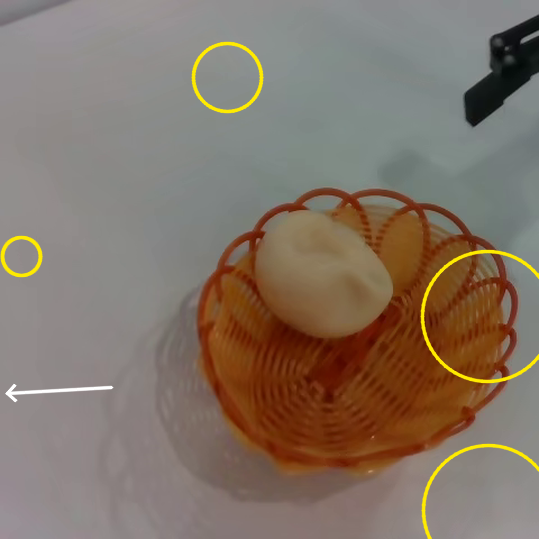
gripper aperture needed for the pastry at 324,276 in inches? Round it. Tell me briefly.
Roughly 3 in.
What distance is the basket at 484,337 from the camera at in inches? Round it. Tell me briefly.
Approximately 13 in.
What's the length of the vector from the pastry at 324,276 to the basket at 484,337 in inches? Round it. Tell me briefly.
My estimate is 4 in.
